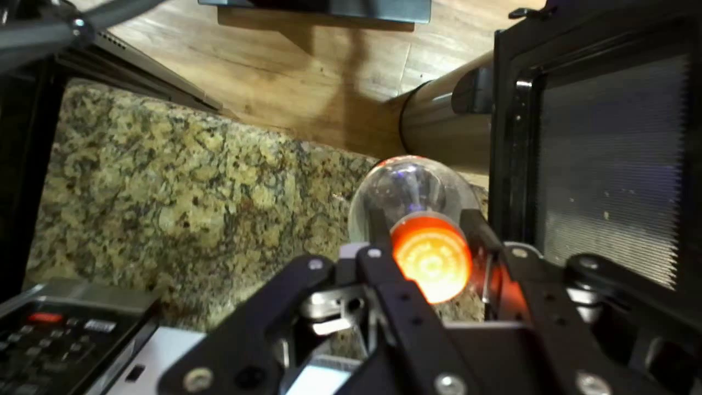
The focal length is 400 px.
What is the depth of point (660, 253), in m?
0.245
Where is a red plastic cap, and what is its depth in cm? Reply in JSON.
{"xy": [433, 263], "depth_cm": 15.0}
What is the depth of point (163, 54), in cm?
118.5
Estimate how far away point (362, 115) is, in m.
1.288
